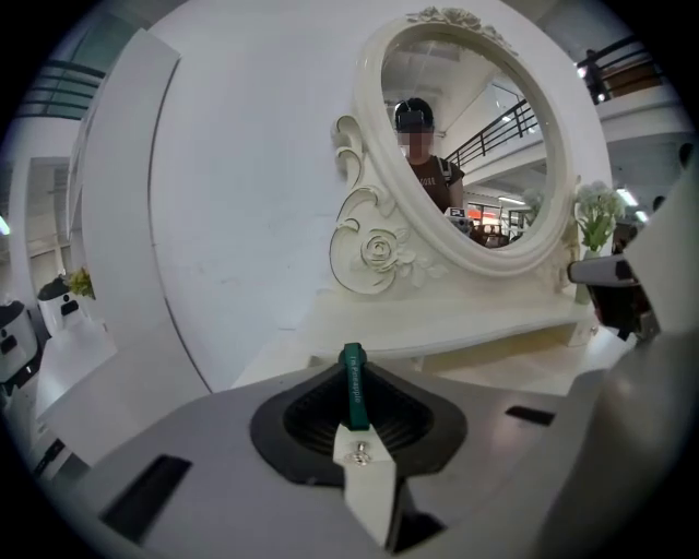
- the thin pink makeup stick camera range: Not in view.
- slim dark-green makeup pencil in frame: Yep.
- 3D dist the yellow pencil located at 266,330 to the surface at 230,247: Not visible.
